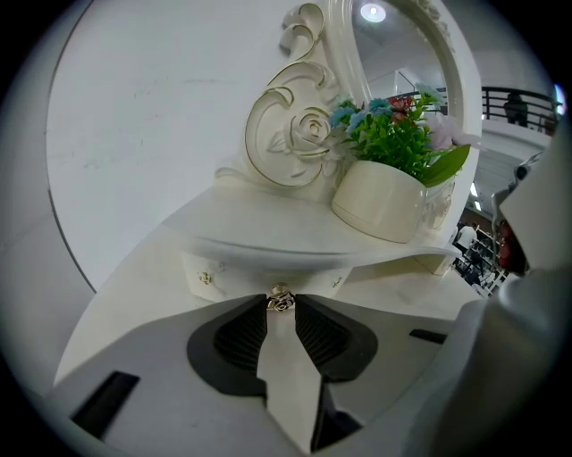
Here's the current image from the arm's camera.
Q: From the camera, how far is the point at column 311, row 258 in inches?
A: Roughly 3.4 inches from the viewpoint.
Q: What's the camera depth reading for the point at column 331, row 145 in inches?
A: I'd say 6.1 inches.
Q: The point at column 239, row 140 is less than 3 inches from camera, true? Return a boolean.
A: false
Q: Please determine how far apart the point at column 331, row 145 and the point at column 243, row 197 are. Report lengths in inches.
A: roughly 5.2 inches
Q: Measure how far the point at column 301, row 114 and the point at column 296, row 120 are from each other. Report lengths in inches.
A: I'd say 0.5 inches.
